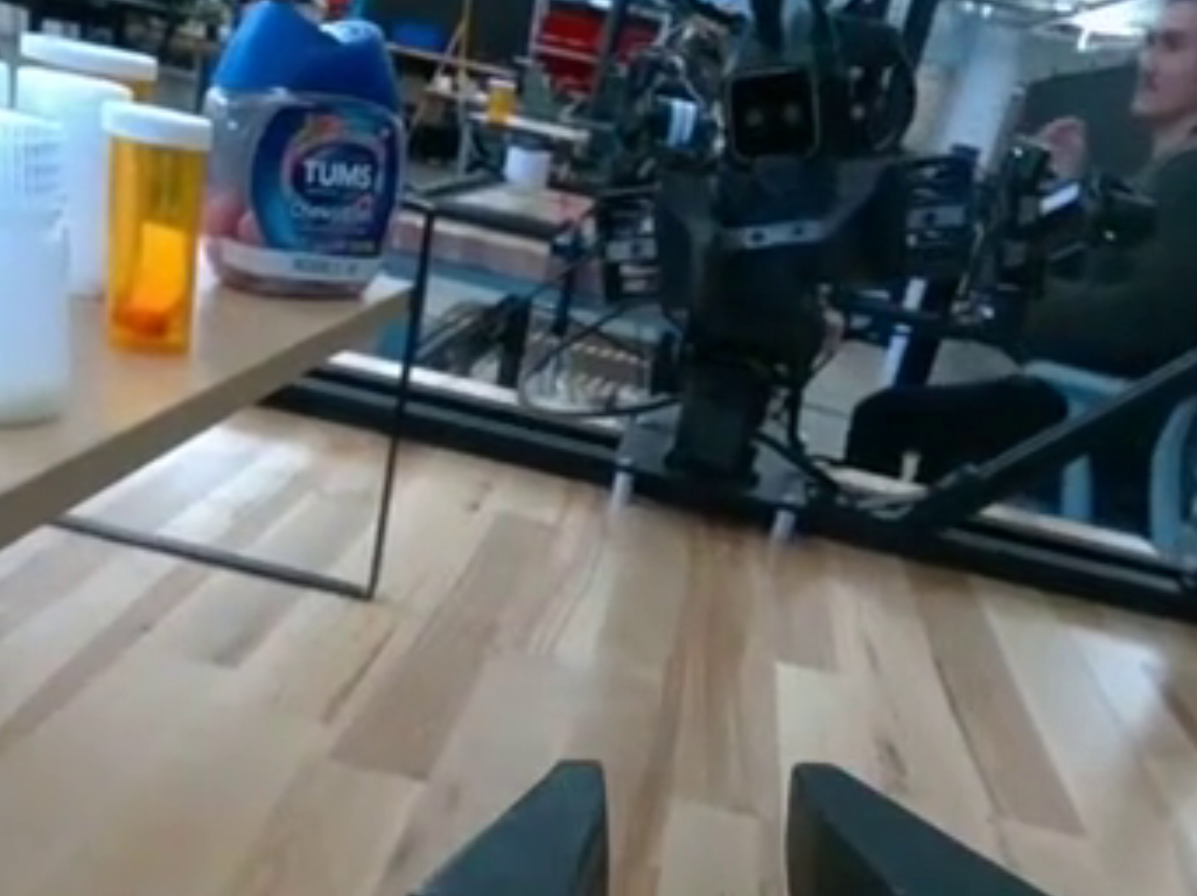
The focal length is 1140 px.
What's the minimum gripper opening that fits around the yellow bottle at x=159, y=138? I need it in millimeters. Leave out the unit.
22
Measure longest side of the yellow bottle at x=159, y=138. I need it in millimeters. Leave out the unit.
61
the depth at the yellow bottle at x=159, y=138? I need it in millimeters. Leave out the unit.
282
